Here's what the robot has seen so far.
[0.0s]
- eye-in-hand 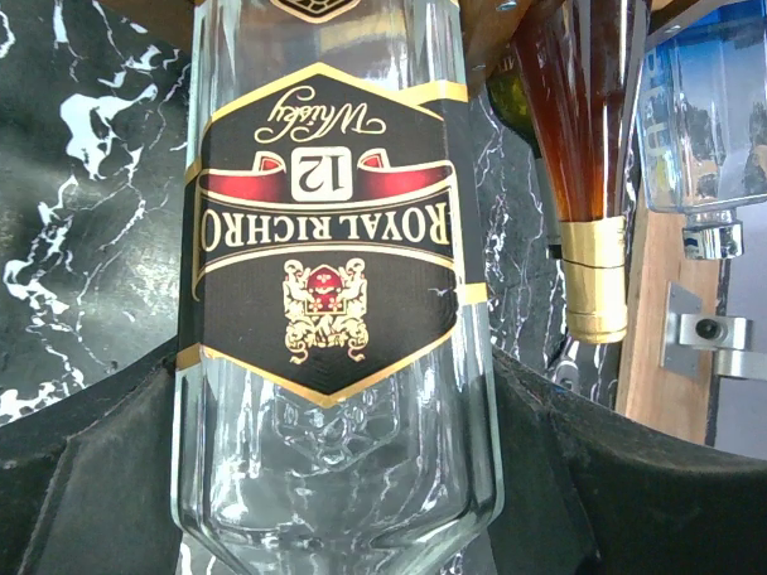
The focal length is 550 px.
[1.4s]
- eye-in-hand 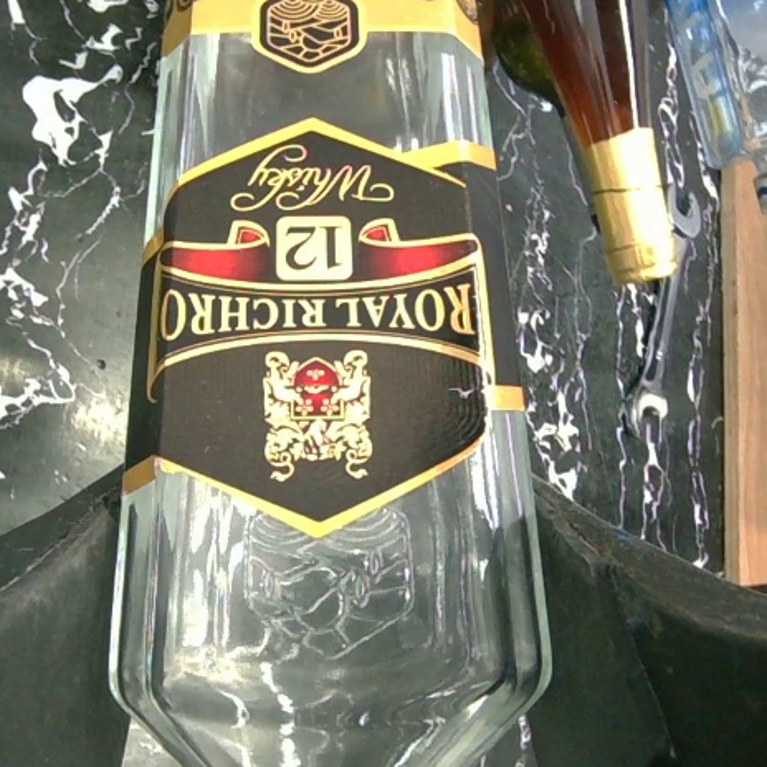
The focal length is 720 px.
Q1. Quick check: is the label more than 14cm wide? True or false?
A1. false

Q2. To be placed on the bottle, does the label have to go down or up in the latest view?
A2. down

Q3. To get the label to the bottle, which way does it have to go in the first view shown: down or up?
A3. down

